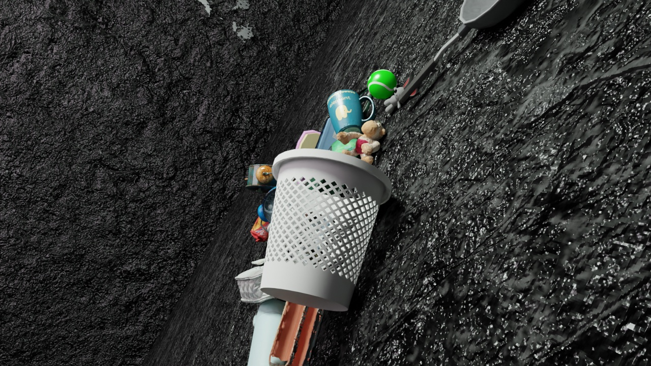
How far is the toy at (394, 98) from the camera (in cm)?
94.4
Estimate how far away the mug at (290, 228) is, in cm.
110.5
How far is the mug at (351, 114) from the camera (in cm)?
110.9
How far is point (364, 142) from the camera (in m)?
0.903
